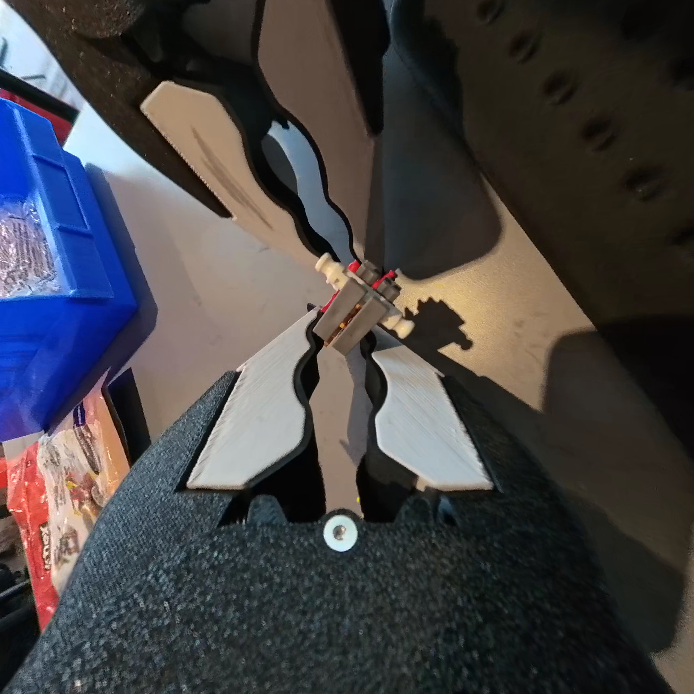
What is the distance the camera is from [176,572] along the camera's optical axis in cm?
4.6

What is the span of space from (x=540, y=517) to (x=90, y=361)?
371mm

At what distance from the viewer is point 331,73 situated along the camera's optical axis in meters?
0.083

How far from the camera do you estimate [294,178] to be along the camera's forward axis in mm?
147

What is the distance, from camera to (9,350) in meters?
0.215

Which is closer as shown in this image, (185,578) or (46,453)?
(185,578)

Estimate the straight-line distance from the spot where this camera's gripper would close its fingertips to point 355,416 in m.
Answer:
0.055

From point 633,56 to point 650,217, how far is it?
0.051m

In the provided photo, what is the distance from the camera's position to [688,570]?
10.1cm

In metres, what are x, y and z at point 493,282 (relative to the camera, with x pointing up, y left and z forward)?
(0.028, -0.064, 0.128)

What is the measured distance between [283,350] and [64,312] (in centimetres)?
21.4

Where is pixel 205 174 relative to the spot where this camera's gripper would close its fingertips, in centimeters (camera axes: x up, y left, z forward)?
(4.8, 5.2, -4.5)

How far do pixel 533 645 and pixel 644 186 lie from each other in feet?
0.403

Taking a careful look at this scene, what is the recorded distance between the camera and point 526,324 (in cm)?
12.3

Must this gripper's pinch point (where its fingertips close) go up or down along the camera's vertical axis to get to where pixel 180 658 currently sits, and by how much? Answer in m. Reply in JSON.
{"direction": "down", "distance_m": 0.057}

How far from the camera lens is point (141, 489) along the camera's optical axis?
6.2 cm

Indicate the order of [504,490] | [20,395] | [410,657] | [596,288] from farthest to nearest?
[20,395]
[596,288]
[504,490]
[410,657]

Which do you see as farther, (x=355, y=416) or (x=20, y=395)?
(x=20, y=395)

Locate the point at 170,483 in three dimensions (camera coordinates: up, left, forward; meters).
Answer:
(-0.030, 0.038, 0.063)

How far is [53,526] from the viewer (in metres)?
0.330

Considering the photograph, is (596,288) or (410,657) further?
(596,288)

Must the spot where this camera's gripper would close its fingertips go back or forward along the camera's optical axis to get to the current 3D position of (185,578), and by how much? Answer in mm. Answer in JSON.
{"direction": "back", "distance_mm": 106}

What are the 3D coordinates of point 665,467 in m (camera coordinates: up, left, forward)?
(-0.043, -0.113, 0.104)

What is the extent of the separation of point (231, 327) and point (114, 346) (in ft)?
0.527

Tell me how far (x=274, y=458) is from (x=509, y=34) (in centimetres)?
16.3

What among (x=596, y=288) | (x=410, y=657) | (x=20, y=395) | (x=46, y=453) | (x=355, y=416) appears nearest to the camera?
(x=410, y=657)

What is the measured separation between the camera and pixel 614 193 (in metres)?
0.093
